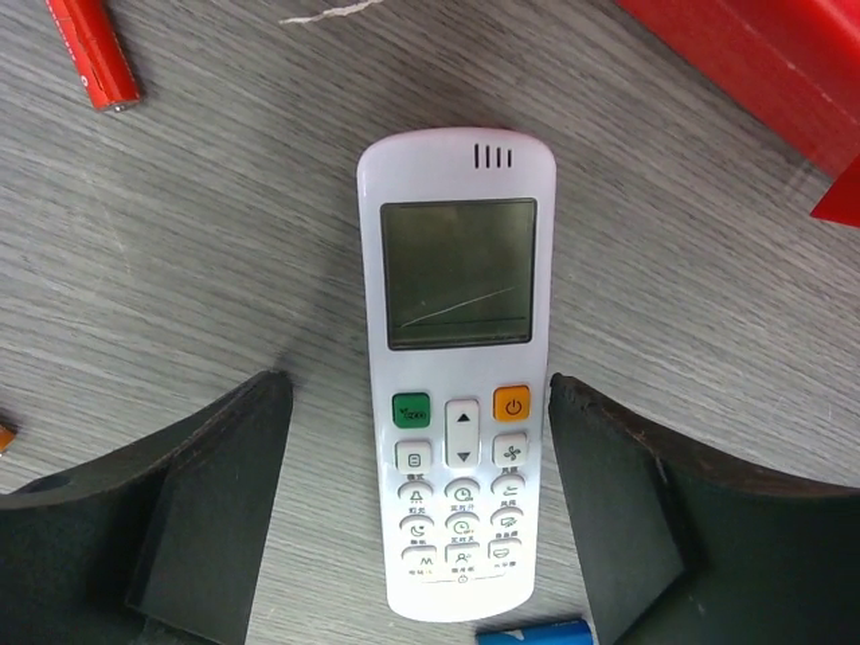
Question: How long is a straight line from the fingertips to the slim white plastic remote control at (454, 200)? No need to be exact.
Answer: approx. 2 in

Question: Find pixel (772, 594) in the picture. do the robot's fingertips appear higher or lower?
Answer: higher

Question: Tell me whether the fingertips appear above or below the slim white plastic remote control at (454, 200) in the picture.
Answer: below

